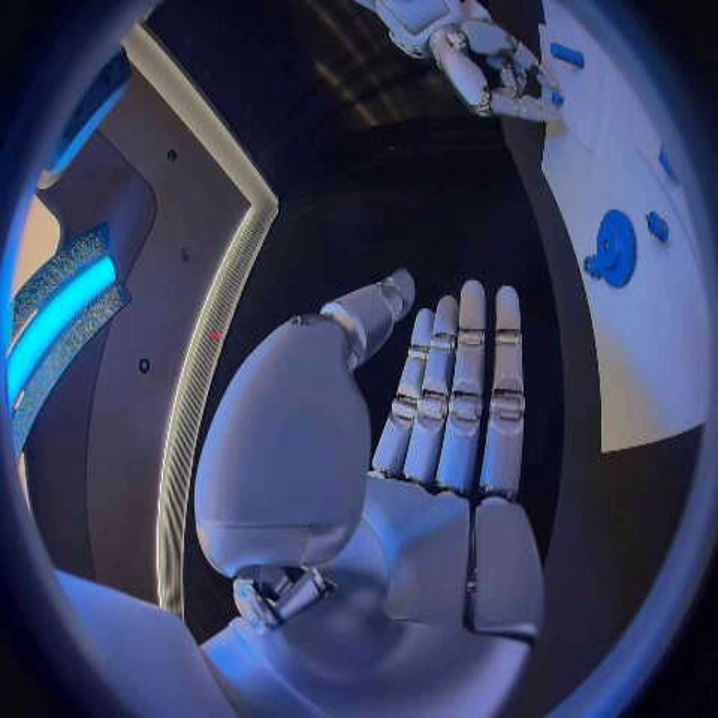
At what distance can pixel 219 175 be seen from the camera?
975 millimetres

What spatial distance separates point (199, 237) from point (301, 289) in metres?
0.83

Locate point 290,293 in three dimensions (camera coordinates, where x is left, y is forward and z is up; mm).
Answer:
(407, 1106, 305)

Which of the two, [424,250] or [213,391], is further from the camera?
[213,391]

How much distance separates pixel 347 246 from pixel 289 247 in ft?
1.57

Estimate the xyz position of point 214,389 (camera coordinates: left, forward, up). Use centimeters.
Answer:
(109.8, 128.8, -17.3)

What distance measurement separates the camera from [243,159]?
3.387 feet

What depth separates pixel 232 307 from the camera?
1344 mm

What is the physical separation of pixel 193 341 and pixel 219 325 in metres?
0.21

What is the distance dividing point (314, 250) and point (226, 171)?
869 millimetres

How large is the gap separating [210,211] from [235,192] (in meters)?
0.23

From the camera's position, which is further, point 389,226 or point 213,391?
point 213,391

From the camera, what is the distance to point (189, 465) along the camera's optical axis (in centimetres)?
116.2

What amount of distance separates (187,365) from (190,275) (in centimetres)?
50.2

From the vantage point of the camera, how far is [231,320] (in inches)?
53.61

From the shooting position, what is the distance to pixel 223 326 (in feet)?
4.32

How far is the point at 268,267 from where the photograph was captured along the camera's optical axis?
128.7 cm

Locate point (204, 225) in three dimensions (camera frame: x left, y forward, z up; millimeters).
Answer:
(1060, 1016, 729)

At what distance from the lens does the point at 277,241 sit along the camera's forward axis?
4.325 ft

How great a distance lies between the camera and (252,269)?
1.39 metres
